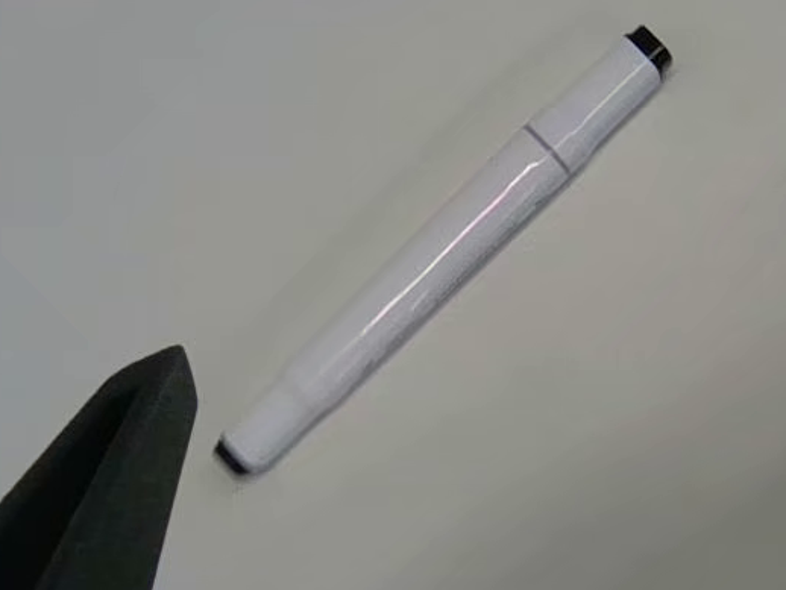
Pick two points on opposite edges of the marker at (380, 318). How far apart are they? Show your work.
Actual span ≈ 15.5 cm
Edges: (231, 468), (658, 41)
Span in the image = sqrt((658 - 231)^2 + (468 - 41)^2) = 604 px
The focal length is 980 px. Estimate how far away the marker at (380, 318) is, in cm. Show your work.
Depth = focal length * actual span / span in the image = 980 * 15.5 / 604 = 25.1 cm
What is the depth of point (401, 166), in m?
0.26
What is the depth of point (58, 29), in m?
0.28
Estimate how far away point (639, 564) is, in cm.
25.5
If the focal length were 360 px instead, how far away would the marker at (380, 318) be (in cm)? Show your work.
Depth = focal length * actual span / span in the image = 360 * 15.5 / 604 = 9.2 cm
